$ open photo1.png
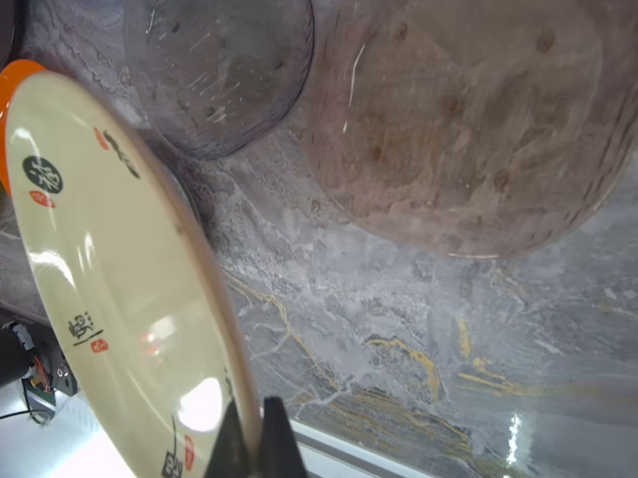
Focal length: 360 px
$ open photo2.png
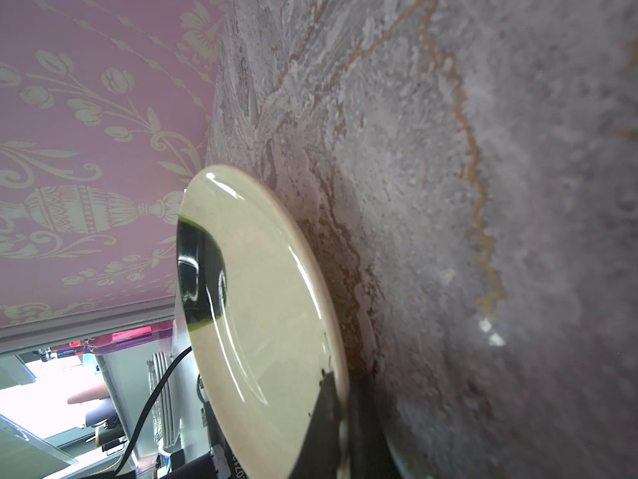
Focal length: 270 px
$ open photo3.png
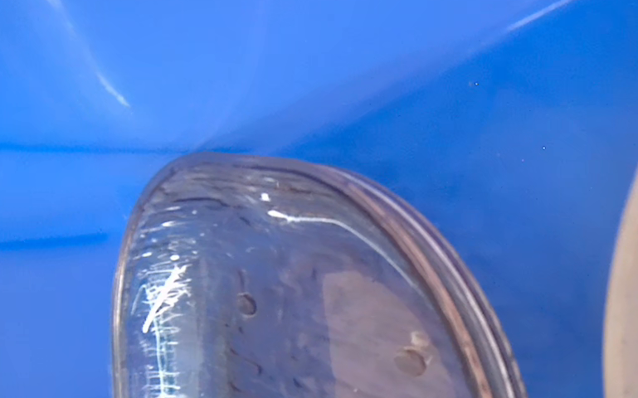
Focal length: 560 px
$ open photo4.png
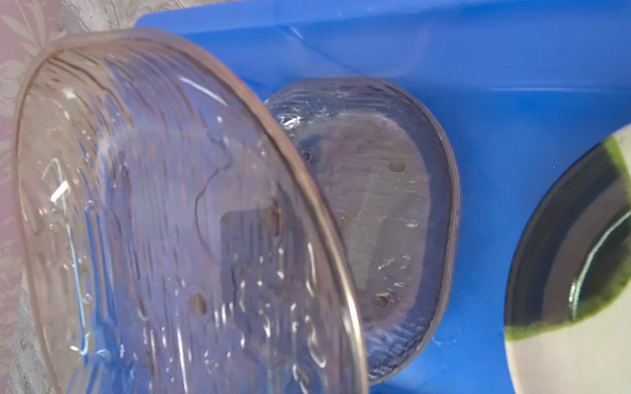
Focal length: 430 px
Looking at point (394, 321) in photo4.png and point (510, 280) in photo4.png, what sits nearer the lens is point (510, 280) in photo4.png.
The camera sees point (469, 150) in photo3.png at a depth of 11.7 centimetres.
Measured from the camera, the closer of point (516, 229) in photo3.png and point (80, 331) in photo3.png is point (516, 229) in photo3.png.
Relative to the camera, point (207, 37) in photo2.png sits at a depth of 26.1 centimetres.
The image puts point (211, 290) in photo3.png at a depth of 16.1 centimetres.
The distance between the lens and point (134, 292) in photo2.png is 52.1 centimetres.
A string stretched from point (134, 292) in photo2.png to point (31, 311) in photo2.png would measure 12.7 centimetres.
